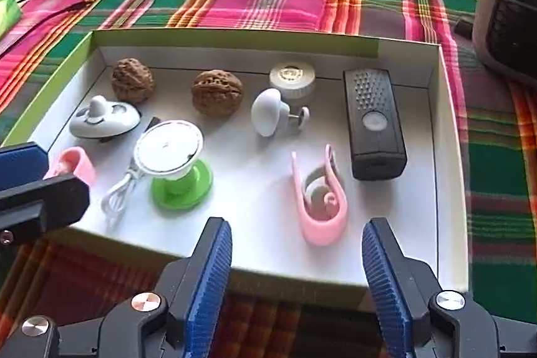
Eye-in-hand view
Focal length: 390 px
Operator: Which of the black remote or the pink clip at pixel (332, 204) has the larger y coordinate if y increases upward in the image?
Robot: The black remote
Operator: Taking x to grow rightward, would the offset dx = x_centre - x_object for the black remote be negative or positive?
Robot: Negative
